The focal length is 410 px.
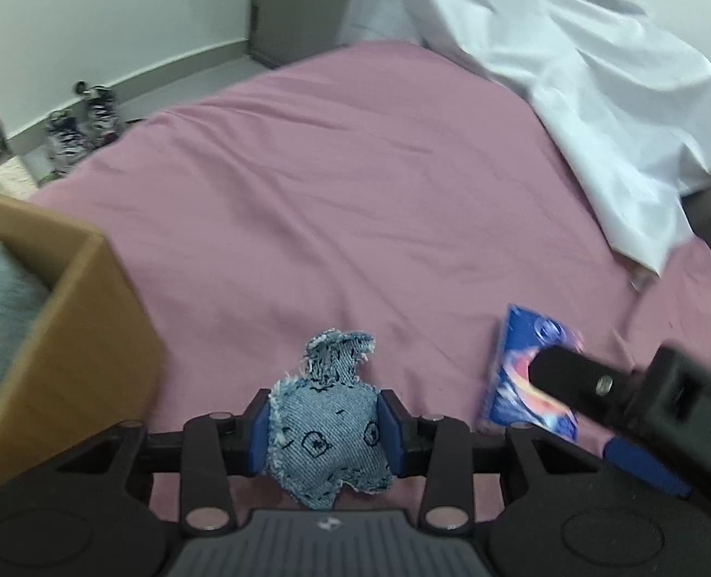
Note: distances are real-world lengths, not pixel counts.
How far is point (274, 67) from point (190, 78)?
29.4 cm

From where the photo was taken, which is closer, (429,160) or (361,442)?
(361,442)

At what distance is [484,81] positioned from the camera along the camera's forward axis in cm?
39.5

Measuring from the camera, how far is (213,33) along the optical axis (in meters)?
1.124

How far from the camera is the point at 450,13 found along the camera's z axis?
395 millimetres

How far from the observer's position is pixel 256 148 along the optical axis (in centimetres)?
26.8

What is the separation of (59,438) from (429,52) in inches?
19.70

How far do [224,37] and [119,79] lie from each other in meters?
0.406

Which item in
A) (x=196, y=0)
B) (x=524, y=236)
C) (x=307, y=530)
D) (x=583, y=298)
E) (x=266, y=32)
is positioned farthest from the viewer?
(x=266, y=32)

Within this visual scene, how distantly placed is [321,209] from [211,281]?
0.081 meters

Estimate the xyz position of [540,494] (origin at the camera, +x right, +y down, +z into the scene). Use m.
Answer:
(0.034, 0.037, 0.062)

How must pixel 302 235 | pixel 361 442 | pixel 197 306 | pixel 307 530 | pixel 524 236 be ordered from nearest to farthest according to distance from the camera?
1. pixel 307 530
2. pixel 361 442
3. pixel 197 306
4. pixel 302 235
5. pixel 524 236

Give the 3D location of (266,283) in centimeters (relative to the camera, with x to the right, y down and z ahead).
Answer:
(-4.4, -0.3, 20.2)

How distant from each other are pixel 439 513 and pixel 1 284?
150mm

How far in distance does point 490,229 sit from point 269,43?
4.290ft

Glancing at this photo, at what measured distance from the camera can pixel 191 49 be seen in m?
1.103

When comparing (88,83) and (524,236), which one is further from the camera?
(88,83)

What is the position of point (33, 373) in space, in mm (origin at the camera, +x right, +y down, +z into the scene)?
(-82, 21, 79)

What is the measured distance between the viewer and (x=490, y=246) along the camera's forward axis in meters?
0.252

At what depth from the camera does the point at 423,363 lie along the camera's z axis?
193 millimetres

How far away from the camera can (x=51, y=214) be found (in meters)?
0.099

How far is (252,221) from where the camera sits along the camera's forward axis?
223 mm

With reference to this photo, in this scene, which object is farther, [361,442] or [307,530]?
[361,442]
